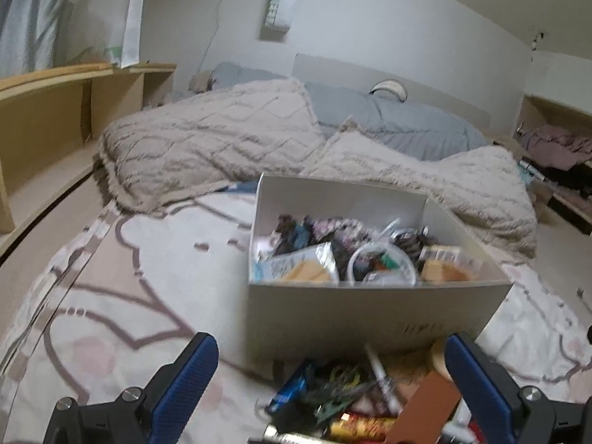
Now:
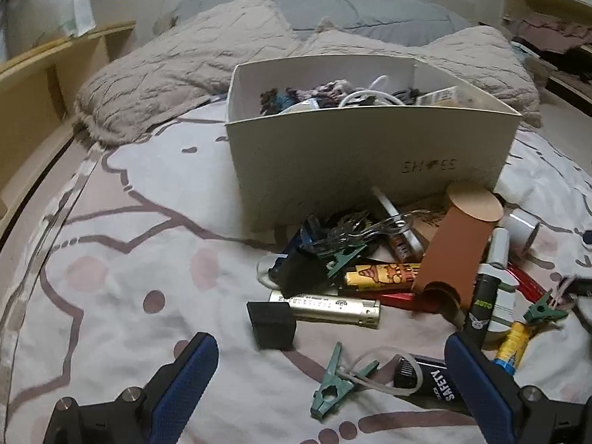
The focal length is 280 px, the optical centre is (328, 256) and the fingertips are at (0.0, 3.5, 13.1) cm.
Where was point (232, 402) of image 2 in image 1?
out of view
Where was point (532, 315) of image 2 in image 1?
out of view
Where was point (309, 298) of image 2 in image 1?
[298, 437]
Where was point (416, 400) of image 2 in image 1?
out of view
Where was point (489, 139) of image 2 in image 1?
[479, 306]
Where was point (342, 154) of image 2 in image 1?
[345, 321]
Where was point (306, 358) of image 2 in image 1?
out of view
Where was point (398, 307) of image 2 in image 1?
out of view
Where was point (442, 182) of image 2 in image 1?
[429, 339]
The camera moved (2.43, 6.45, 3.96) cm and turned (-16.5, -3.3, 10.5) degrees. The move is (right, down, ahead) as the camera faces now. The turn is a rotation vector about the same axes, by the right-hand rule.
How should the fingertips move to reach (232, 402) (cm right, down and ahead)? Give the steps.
Same point in image 1: out of view, so can't triangulate
Depth ≈ 14.8 cm
Right of the camera ≈ -6.0 cm
Down from the camera ≈ 9.0 cm
From the fingertips = (right, down, depth) − fingertips = (-6.0, 9.0, 14.8) − (0.0, 3.5, 13.1) = (-6.0, 5.5, 1.7) cm
If I closed now, would that point be between the fingertips? no
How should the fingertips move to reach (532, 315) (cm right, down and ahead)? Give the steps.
Same point in image 1: out of view, so can't triangulate
Depth ≈ 17.3 cm
Right of the camera ≈ 16.0 cm
Down from the camera ≈ 4.7 cm
From the fingertips = (right, down, depth) − fingertips = (16.0, 4.7, 17.3) − (0.0, 3.5, 13.1) = (16.0, 1.2, 4.2) cm
If I closed now, would that point be between the fingertips? no
